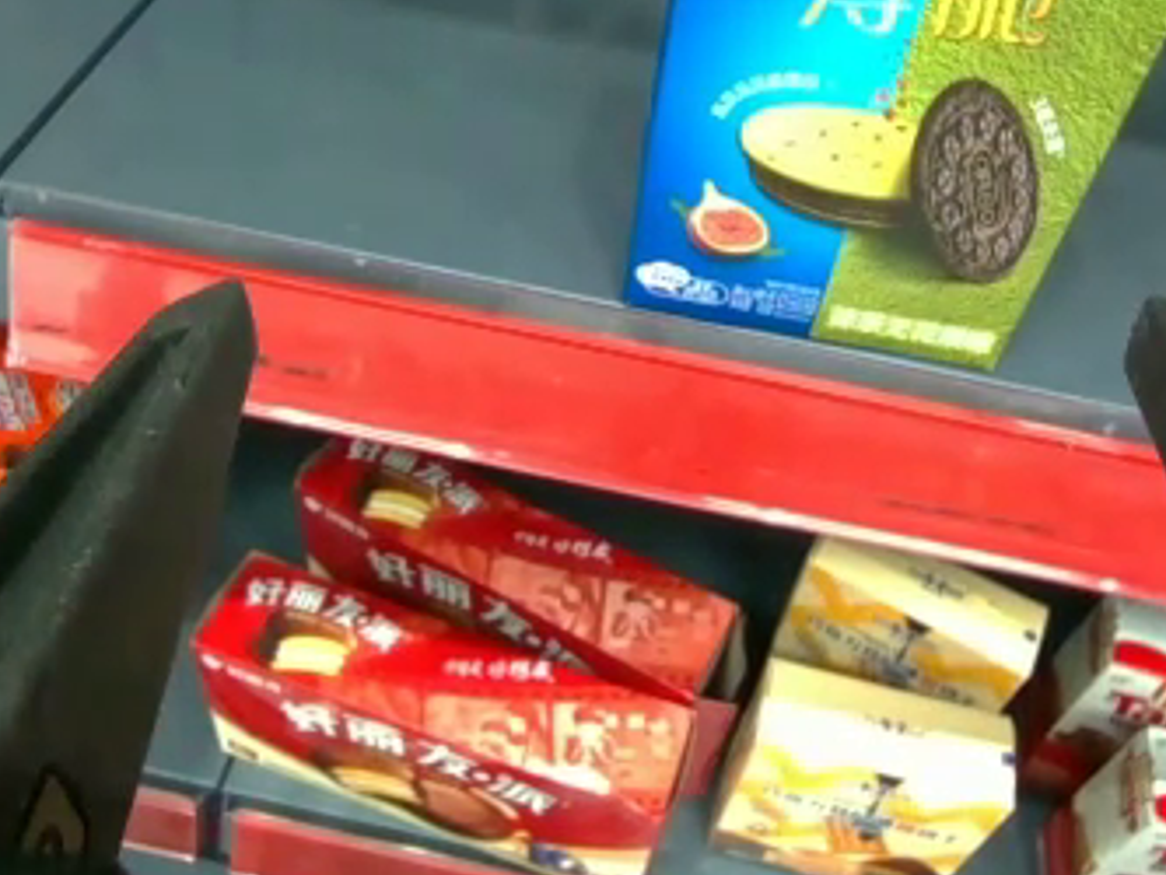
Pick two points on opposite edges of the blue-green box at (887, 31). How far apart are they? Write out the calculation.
Physical size ≈ 8.9 cm
Edge pixels: (671, 7), (1158, 62)
Size in pixels = √((1158 − 671)² + (62 − 7)²) = 490 px
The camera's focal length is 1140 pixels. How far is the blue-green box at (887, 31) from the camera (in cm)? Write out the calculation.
Depth = focal length × physical size ÷ size in pixels = 1140 × 8.9 ÷ 490 = 20.7 cm
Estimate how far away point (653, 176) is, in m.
0.24
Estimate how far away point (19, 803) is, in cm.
7.1
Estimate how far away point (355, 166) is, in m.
0.30
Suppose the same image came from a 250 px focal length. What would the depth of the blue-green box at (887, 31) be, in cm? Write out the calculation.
Depth = focal length × physical size ÷ size in pixels = 250 × 8.9 ÷ 490 = 4.5 cm
